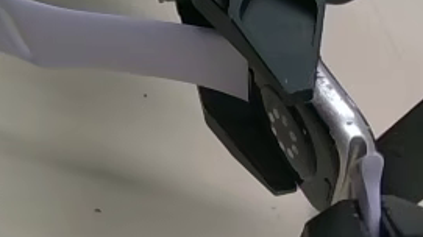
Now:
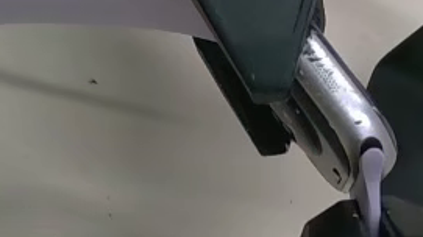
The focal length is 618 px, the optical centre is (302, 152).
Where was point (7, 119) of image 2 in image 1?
out of view
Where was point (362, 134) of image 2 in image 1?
moved
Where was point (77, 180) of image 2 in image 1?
out of view
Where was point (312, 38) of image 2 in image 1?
moved
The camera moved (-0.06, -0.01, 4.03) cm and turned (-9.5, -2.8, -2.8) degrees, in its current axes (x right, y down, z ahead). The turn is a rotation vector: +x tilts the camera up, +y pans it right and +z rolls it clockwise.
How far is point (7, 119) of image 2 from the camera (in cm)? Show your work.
Same point in image 1: out of view, so can't triangulate
Estimated depth ≈ 15.1 cm
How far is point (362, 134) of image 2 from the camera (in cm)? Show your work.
Same point in image 1: it moved, so can't triangulate
Estimated depth ≈ 8.8 cm
